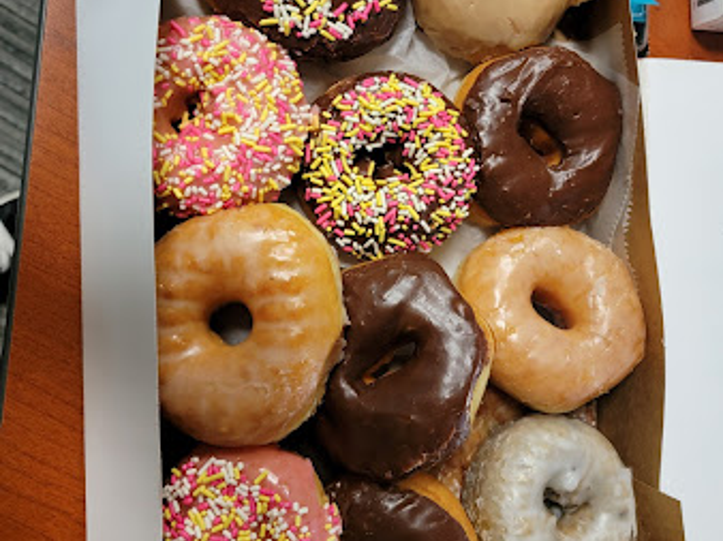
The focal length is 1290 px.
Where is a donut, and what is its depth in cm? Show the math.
Location: (262, 328)
Endpoints: (232, 445), (259, 204)
Apparent span = sqrt((259 - 232)**2 + (445 - 204)**2) = 243 px
Physical span ~ 9.2 cm
Distance from the camera = focal length * physical span / apparent span = 1290 * 9.2 / 243 = 48.8 cm
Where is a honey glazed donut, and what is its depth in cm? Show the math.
Location: (555, 315)
Endpoints: (497, 234), (608, 390)
Apparent span = sqrt((608 - 497)**2 + (390 - 234)**2) = 191 px
Physical span ~ 8.2 cm
Distance from the camera = focal length * physical span / apparent span = 1290 * 8.2 / 191 = 55.4 cm
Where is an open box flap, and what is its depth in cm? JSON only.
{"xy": [118, 266], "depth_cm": 43.3}
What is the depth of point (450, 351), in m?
0.511
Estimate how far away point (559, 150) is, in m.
0.576
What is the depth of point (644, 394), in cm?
56.1
